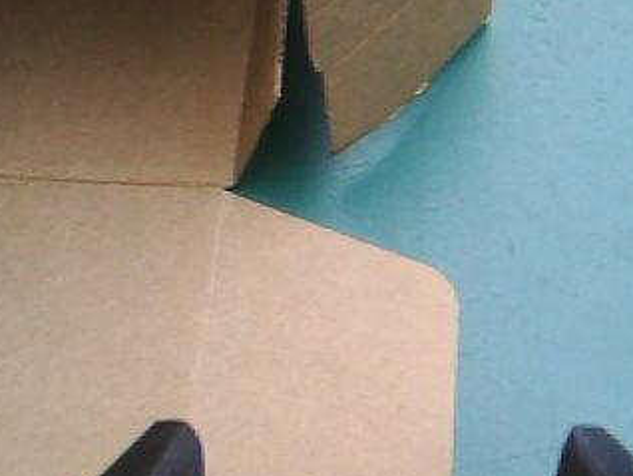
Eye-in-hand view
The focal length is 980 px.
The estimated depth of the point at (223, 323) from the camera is 38.5 centimeters.
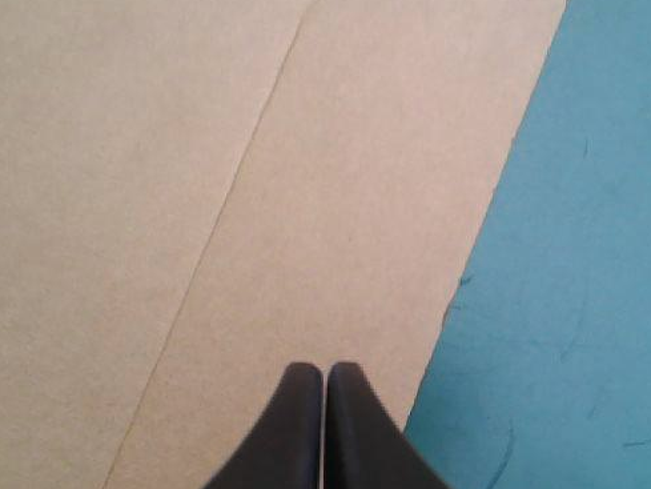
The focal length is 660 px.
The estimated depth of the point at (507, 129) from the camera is 26.2 centimeters.
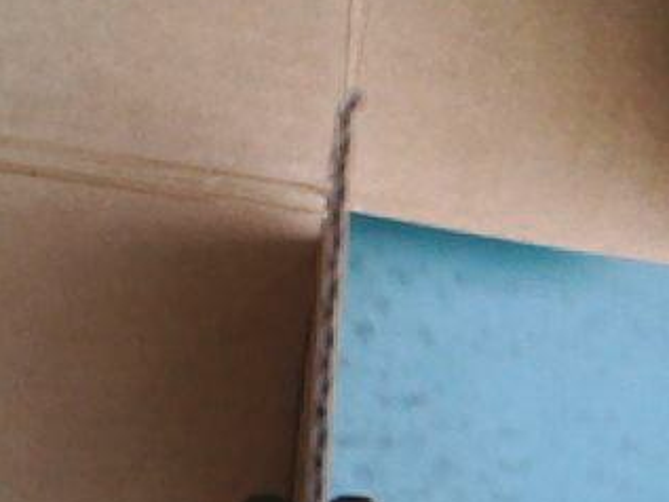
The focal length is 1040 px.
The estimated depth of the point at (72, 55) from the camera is 19.3 centimeters.
